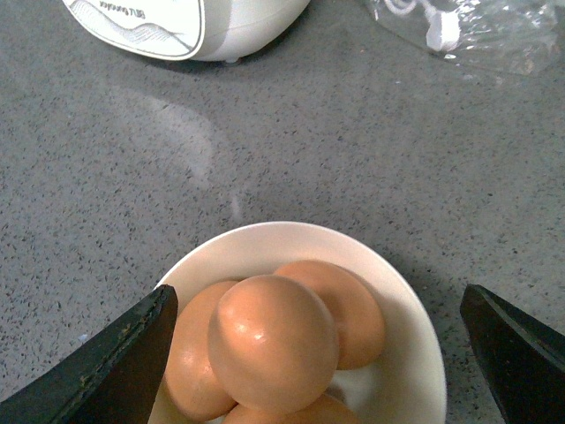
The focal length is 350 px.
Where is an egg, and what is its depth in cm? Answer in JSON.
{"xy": [274, 349], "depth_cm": 9.8}
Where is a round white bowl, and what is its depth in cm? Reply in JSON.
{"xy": [401, 389], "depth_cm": 14.0}
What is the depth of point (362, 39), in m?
0.346
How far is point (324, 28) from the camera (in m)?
0.358
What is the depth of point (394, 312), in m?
0.147
